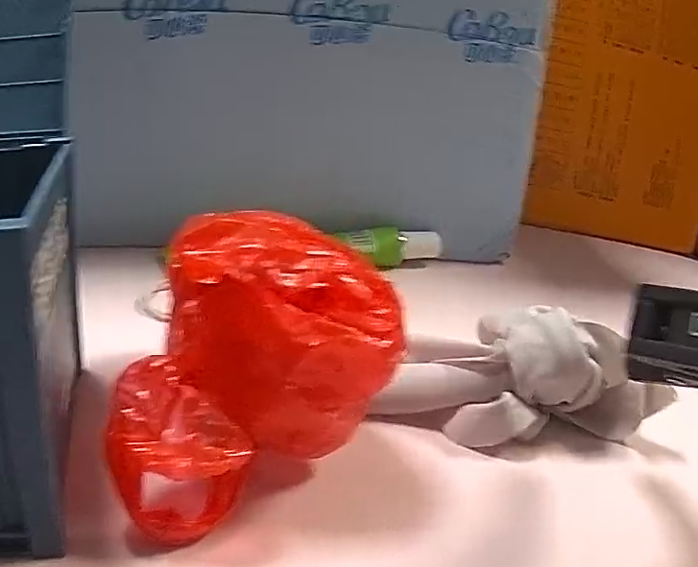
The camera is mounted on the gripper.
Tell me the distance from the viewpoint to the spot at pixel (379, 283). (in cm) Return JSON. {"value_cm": 21}
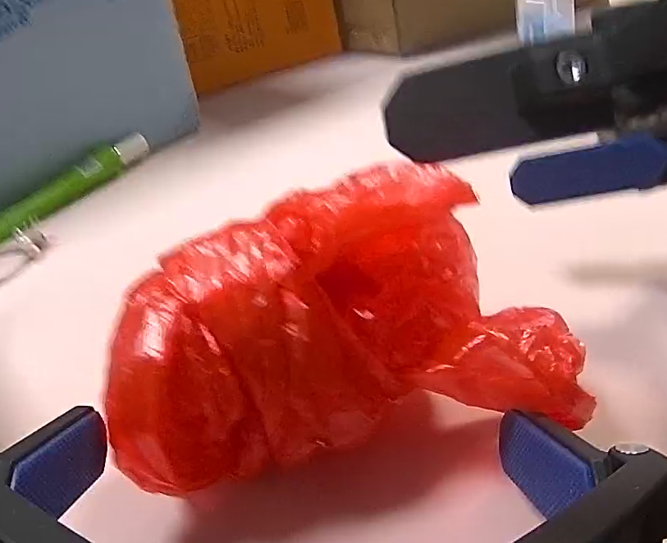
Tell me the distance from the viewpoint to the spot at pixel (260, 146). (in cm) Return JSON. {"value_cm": 41}
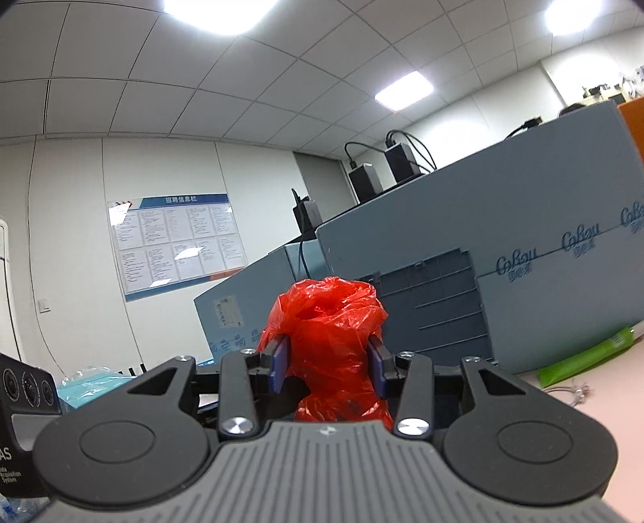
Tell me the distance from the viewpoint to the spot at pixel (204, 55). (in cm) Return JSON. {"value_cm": 156}
